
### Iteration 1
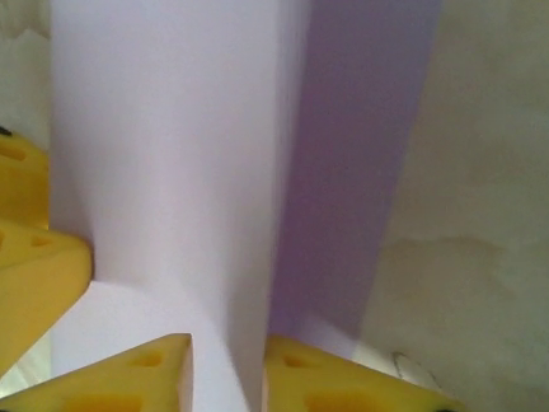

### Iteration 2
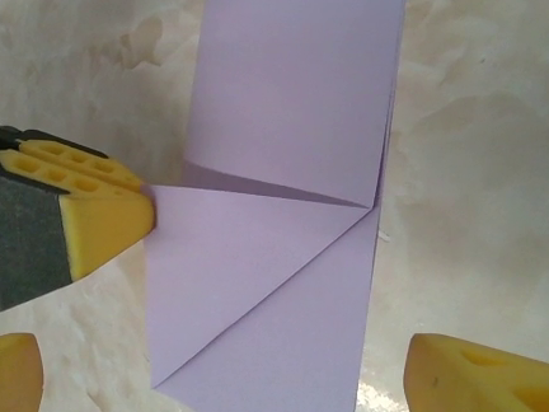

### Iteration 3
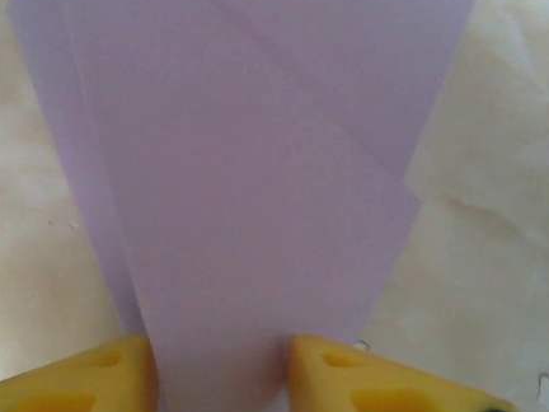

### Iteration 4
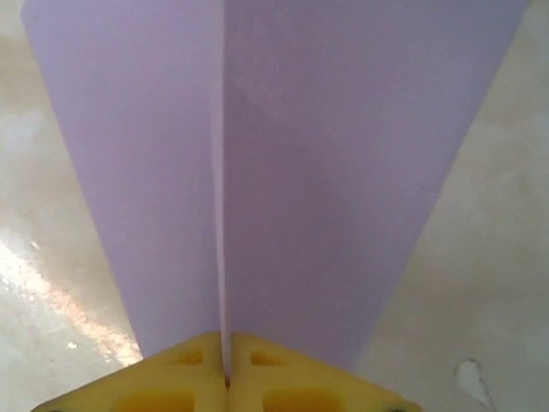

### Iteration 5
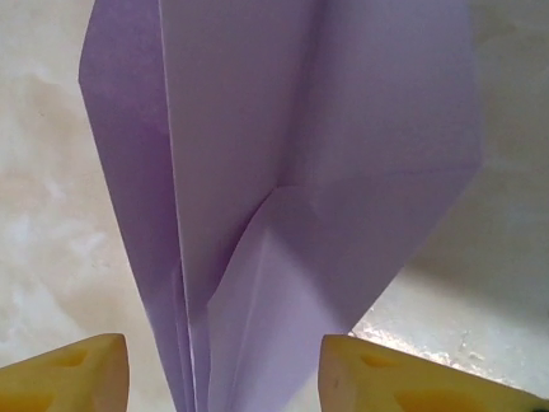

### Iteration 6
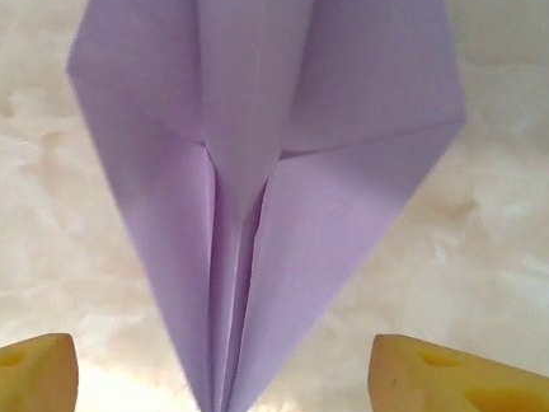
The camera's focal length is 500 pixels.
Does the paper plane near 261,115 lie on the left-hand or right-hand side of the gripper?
right
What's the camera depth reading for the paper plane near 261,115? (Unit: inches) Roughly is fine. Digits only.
6
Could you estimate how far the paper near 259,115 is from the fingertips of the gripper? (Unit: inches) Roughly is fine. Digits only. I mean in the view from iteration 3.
2
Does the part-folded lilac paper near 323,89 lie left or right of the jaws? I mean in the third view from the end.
right
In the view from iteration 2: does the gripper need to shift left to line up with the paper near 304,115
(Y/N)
N
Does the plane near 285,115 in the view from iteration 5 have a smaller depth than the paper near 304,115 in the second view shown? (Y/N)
Y
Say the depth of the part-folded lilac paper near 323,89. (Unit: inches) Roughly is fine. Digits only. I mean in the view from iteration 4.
4
